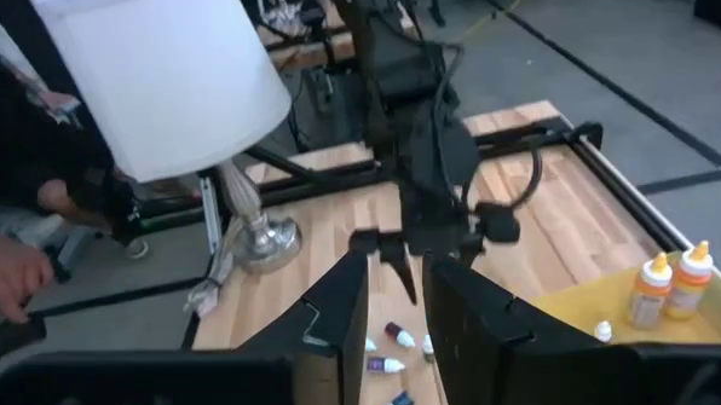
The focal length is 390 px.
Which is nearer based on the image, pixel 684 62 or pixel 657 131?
pixel 657 131

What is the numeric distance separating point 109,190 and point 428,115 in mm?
752

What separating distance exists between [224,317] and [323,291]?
63.4cm

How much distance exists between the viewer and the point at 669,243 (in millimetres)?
553

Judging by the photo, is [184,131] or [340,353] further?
[184,131]

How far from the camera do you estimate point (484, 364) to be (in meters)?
0.070

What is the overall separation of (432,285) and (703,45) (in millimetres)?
3679

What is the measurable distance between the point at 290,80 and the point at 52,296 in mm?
1826

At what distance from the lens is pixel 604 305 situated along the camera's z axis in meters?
0.511

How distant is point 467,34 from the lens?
3.829m

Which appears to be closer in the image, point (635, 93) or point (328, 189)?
point (328, 189)

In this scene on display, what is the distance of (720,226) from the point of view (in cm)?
153.4

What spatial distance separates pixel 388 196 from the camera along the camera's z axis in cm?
79.8

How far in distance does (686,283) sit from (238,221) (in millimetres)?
730

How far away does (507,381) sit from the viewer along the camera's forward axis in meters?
0.063

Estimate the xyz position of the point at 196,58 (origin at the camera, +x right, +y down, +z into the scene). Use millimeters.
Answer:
(-190, -167, 454)

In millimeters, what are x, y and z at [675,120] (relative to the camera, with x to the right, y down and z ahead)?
(1721, -449, 2103)

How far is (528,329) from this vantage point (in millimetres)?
64

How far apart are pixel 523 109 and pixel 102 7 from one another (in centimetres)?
83.8

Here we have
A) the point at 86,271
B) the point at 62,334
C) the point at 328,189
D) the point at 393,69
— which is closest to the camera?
the point at 393,69

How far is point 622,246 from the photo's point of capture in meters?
0.582

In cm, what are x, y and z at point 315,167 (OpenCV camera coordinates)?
(-10.6, -8.3, 93.0)

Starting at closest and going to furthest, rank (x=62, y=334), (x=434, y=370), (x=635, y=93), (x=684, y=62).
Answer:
(x=434, y=370) < (x=62, y=334) < (x=635, y=93) < (x=684, y=62)
